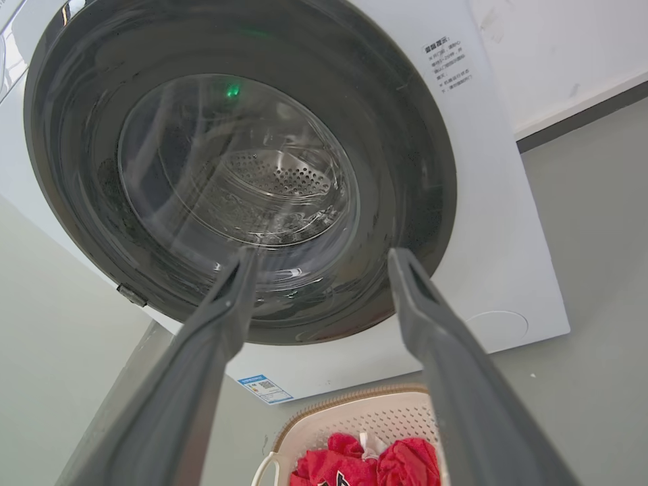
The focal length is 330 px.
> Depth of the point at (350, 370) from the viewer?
636 millimeters
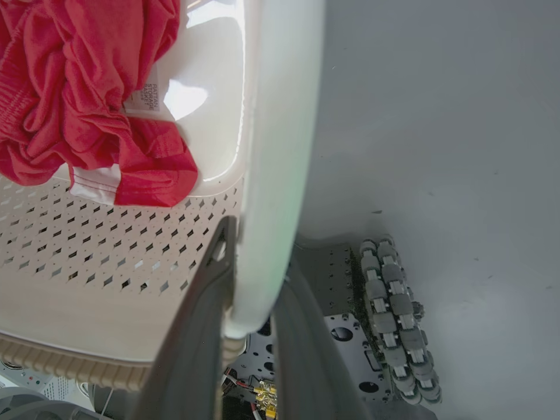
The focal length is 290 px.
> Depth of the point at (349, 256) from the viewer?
397 millimeters
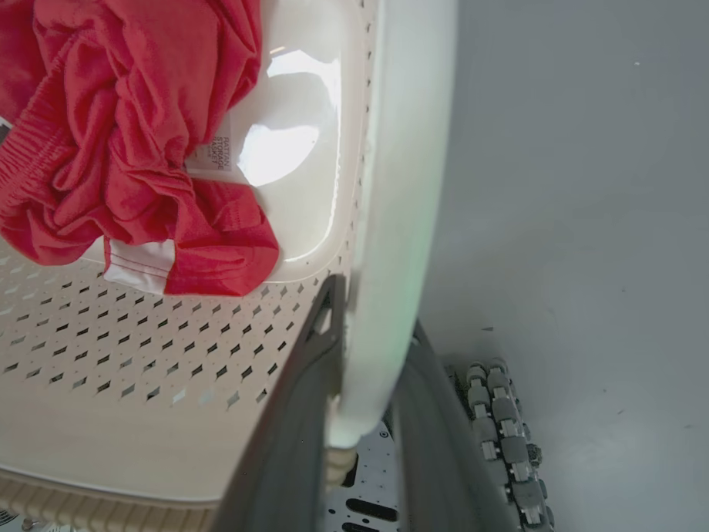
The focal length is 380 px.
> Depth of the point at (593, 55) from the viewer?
334 millimeters
